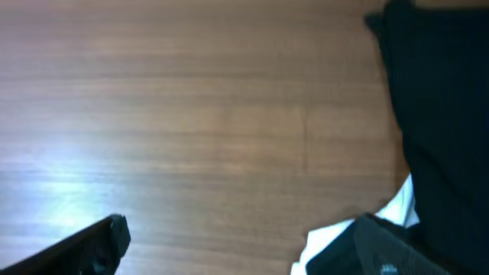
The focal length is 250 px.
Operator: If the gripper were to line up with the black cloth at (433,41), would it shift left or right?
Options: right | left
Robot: right
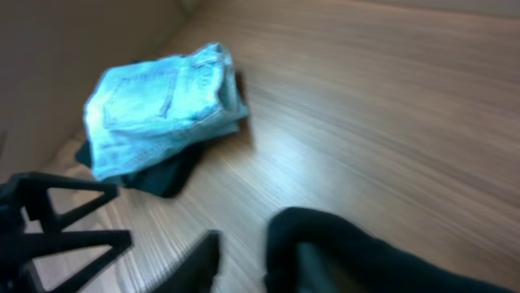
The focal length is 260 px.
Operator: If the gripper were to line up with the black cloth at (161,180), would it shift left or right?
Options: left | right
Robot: left
